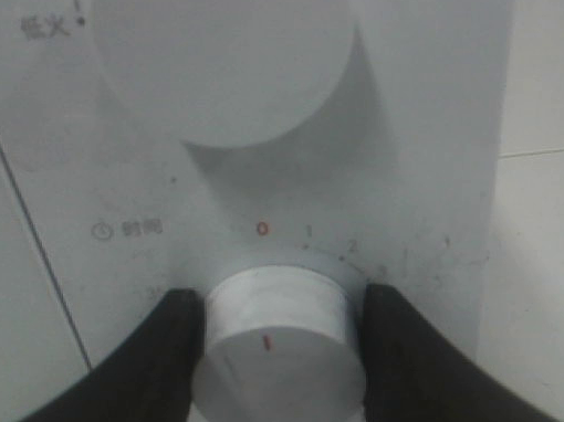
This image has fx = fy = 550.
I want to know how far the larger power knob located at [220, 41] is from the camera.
Maybe 0.076 m.
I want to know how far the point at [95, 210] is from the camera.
Maybe 0.110 m.
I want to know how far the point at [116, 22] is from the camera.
Maybe 0.074 m.
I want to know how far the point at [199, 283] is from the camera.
Maybe 0.121 m.
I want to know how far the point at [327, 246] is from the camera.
Maybe 0.116 m.
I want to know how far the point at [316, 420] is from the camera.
Maybe 0.120 m.
